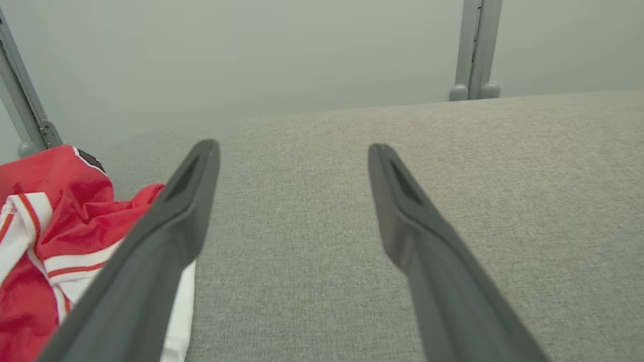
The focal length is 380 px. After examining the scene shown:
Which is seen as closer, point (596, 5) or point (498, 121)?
point (498, 121)

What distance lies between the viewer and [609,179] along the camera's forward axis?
1.060 ft

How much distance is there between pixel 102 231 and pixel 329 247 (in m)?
0.163

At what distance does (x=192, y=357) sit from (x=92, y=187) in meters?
0.151

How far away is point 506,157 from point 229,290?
26.9 centimetres

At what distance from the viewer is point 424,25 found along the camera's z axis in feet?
2.492

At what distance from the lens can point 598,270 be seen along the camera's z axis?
255 millimetres

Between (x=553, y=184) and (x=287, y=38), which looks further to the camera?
(x=287, y=38)

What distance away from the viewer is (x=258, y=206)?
320mm

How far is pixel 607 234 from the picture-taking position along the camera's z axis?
0.906 feet

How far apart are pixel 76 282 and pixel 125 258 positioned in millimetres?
204

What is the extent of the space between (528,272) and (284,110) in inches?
26.12

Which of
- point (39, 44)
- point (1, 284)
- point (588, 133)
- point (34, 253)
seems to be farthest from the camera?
point (39, 44)

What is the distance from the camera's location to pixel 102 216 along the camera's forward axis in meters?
0.264

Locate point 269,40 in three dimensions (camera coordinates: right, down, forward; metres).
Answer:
(-0.108, -0.294, 0.752)

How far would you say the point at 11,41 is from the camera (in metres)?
0.699

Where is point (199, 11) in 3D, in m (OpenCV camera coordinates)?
(-0.248, -0.345, 0.705)

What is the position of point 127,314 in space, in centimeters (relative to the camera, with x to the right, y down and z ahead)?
(-3.2, 2.2, 6.0)

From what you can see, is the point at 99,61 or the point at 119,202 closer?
the point at 119,202

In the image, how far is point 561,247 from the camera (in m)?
0.271

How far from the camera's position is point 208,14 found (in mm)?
710

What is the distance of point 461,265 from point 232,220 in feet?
0.836

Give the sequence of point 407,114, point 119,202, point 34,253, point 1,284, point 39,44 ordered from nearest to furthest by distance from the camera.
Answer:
point 1,284
point 34,253
point 119,202
point 407,114
point 39,44
